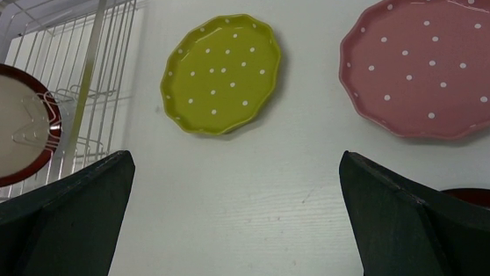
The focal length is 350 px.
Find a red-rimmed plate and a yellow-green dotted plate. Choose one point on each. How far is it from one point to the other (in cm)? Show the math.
Red-rimmed plate: at (7, 113), depth ≈ 56.3 cm
Yellow-green dotted plate: at (218, 81), depth ≈ 51.2 cm
Offset in the image plane ≈ 35.3 cm
Depth offset = 56.3 - 51.2 = 5.1 cm
Straight-line distance = √(offset in the image plane² + depth offset²) = √(35.3² + 5.1²) = 35.7 cm
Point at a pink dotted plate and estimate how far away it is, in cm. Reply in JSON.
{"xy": [428, 56], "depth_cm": 39.5}
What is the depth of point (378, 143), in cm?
39.1
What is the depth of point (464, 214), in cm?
7.7
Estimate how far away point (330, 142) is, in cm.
41.5
